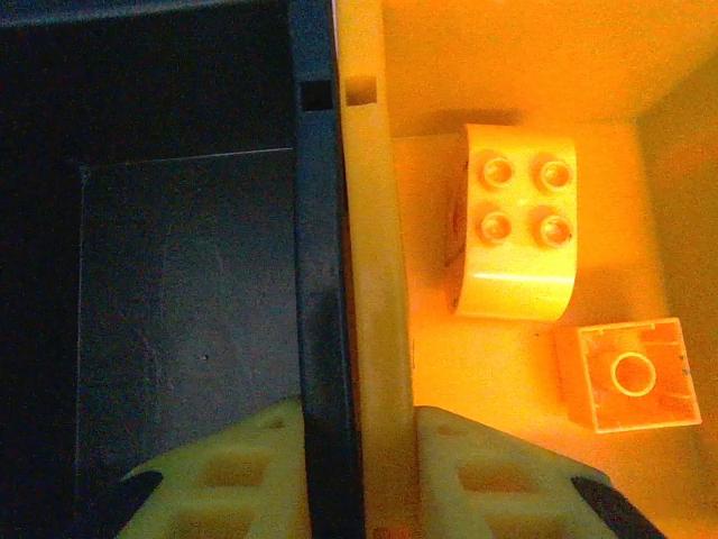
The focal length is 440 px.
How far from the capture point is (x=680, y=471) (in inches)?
5.76

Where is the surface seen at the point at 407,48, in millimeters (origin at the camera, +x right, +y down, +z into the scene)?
(13, -60, 120)

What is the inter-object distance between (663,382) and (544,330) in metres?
0.038

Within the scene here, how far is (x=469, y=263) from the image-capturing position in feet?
0.409

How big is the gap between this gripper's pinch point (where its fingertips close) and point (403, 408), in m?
0.017

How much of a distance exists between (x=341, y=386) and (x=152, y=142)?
12.8cm

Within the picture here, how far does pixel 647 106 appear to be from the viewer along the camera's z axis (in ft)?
0.503

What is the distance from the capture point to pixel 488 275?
0.408 feet

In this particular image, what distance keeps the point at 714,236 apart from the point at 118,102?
0.625 feet

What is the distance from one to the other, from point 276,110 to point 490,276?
8.7cm

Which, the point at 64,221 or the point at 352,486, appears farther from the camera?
the point at 64,221

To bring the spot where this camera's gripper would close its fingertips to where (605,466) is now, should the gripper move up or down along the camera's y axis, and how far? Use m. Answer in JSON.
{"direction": "down", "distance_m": 0.033}

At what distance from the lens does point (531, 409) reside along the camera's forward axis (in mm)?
151

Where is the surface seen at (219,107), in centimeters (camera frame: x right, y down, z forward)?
(-4.5, -5.2, 14.1)

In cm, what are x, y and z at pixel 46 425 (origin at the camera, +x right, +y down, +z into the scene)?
(-10.9, 5.5, 15.1)

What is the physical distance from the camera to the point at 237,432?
7.5cm

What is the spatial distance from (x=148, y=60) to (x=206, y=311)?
0.086 m

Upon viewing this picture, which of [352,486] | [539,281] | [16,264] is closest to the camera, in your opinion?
[352,486]

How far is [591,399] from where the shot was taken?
134mm

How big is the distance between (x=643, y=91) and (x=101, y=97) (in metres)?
0.175

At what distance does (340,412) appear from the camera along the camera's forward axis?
0.080m

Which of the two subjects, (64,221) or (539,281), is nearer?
(539,281)

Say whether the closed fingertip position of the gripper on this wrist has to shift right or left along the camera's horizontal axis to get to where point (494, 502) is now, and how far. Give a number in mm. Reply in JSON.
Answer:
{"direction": "right", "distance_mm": 16}

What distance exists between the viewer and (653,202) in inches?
6.16

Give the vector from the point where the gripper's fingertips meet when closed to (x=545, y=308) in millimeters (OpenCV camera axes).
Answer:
(54, -23, 35)

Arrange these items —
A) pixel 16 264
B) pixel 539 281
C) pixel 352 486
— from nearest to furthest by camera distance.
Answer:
pixel 352 486 → pixel 539 281 → pixel 16 264
